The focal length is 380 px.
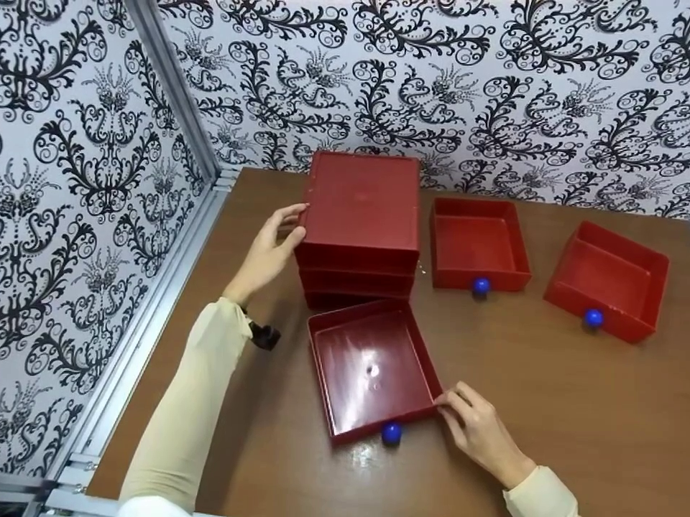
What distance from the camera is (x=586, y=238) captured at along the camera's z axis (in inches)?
29.44

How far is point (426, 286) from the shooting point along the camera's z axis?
29.86 inches

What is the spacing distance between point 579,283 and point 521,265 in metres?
0.115

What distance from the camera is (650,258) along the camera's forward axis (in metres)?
0.737

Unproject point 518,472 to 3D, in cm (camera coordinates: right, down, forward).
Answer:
(23.0, 28.3, 48.0)

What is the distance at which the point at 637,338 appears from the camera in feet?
2.070

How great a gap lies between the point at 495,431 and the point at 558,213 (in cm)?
58.1

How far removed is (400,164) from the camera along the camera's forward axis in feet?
2.085

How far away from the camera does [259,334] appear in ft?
1.628

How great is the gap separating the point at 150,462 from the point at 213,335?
0.442ft

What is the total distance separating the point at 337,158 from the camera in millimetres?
648

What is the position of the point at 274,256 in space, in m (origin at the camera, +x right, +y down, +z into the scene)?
(-0.091, -0.003, 0.507)

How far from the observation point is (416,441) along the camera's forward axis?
0.595 meters

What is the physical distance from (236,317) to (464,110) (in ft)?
1.821

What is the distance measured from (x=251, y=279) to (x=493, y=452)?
39.6 centimetres

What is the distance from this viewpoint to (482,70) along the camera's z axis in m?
0.626

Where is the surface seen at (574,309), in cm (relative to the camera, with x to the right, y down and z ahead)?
(44.4, 9.9, 69.0)
